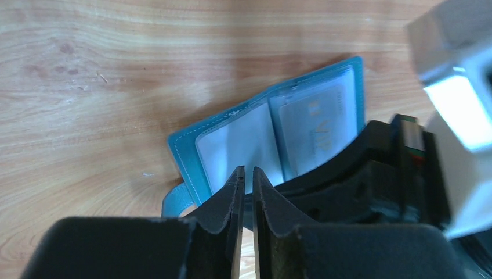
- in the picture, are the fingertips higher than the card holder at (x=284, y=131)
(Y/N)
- N.
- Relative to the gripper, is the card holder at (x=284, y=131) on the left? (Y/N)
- N.
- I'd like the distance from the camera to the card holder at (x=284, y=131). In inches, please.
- 7.2 in.
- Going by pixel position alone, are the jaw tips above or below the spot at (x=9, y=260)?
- Above.
